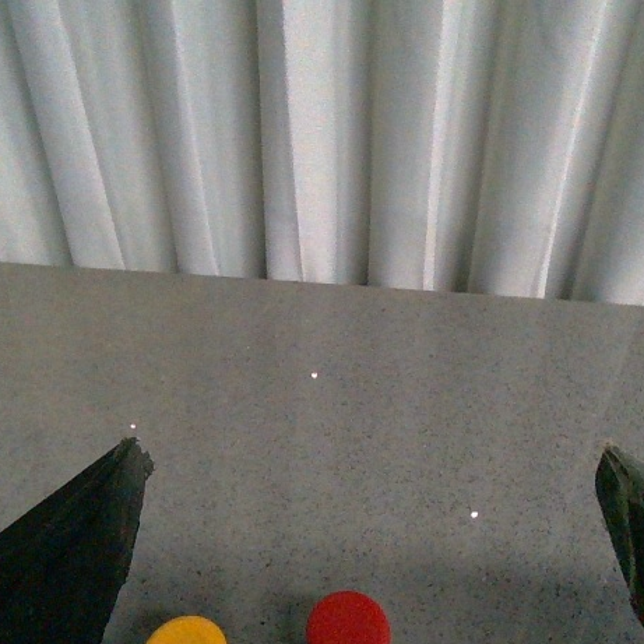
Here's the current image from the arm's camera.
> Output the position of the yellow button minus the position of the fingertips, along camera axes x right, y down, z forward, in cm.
(-6.4, 11.0, 14.2)
